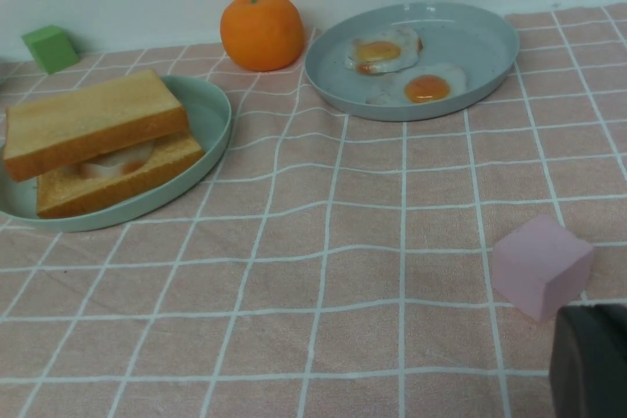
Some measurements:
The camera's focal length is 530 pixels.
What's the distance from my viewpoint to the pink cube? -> 0.251 metres
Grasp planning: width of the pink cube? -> 0.049 metres
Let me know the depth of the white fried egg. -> 0.375 metres
